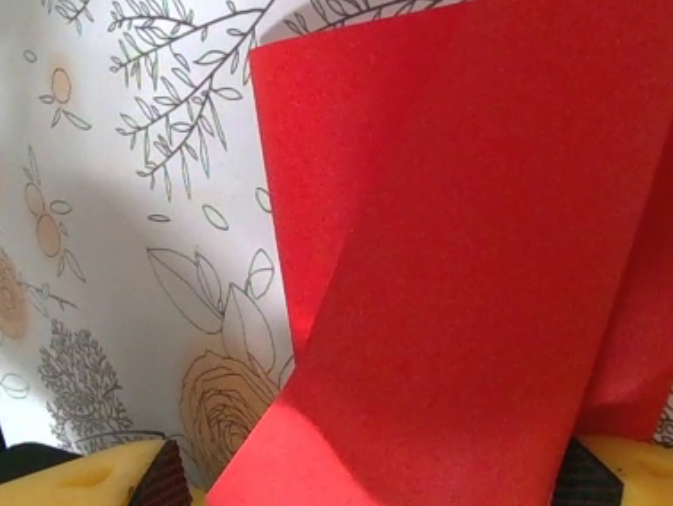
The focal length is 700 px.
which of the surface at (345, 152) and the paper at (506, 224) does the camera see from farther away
The surface at (345, 152).
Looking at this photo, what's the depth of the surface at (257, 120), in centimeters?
11.4 centimeters.
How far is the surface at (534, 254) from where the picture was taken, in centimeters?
7.7 centimeters.
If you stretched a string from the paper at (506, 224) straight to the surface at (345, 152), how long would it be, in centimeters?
3.0 centimeters.
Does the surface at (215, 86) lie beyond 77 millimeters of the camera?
Yes.
